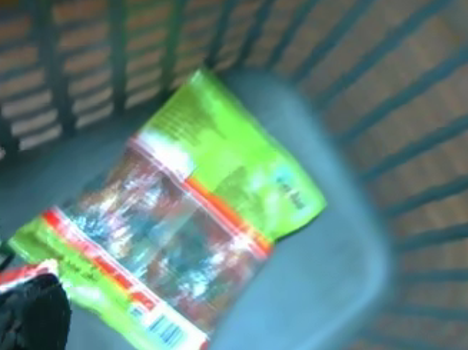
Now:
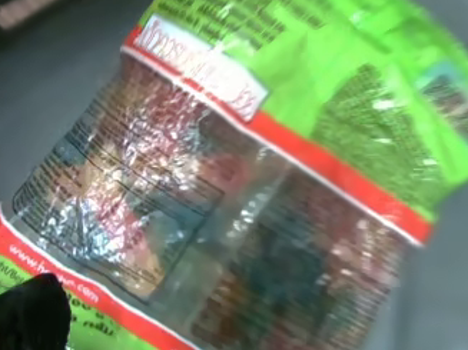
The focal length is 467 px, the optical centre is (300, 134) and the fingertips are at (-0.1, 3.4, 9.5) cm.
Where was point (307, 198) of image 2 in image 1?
[206, 223]
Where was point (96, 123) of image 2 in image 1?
[112, 174]
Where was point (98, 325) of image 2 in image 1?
[90, 274]
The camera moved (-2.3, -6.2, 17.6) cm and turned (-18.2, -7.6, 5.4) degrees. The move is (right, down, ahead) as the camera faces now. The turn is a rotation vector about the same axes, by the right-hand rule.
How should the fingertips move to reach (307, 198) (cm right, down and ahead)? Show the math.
Match in image 1: (206, 223)
Lens distortion: small
With the camera's turn undone = (206, 223) rotated by (18.2, 7.6, -5.4) degrees = (272, 78)
Shift in y = 78 - 198 = -120 px
Pixels from centre = 78 - 134 = -56 px
Depth = (focal length × move down - pixels from centre × move ahead) / shift = (467 × (-6.2) - (-56) × 17.6) / (-120) = (-2895.4 - (-985.6)) / (-120) = -1909.8 / (-120) = 15.9 cm
Right of the camera = (x - centre x) × depth / focal length = (307 - 300) × 15.9 / 467 = 0.2 cm
Down from the camera = (y - centre y) × depth / focal length = (198 - 134) × 15.9 / 467 = 2.2 cm
From the fingertips = (right, down, depth) - fingertips = (0.2, 2.2, 15.9) - (-0.1, 3.4, 9.5) = (0.3, -1.2, 6.4) cm
Between the fingers? no
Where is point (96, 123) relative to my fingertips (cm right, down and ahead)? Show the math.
Match in image 1: (112, 174)
Lens distortion: small
With the camera's turn undone = (112, 174) rotated by (18.2, 7.6, -5.4) degrees = (176, 40)
Shift in y = 40 - 123 = -83 px
Pixels from centre = 40 - 134 = -94 px
Depth = (focal length × move down - pixels from centre × move ahead) / shift = (467 × (-6.2) - (-94) × 17.6) / (-83) = (-2895.4 - (-1654.4)) / (-83) = -1241 / (-83) = 15.0 cm
Right of the camera = (x - centre x) × depth / focal length = (96 - 300) × 15.0 / 467 = -6.6 cm
Down from the camera = (y - centre y) × depth / focal length = (123 - 134) × 15.0 / 467 = -0.4 cm
From the fingertips = (right, down, depth) - fingertips = (-6.6, -0.4, 15.0) - (-0.1, 3.4, 9.5) = (-6.5, -3.8, 5.5) cm
Between the fingers? no
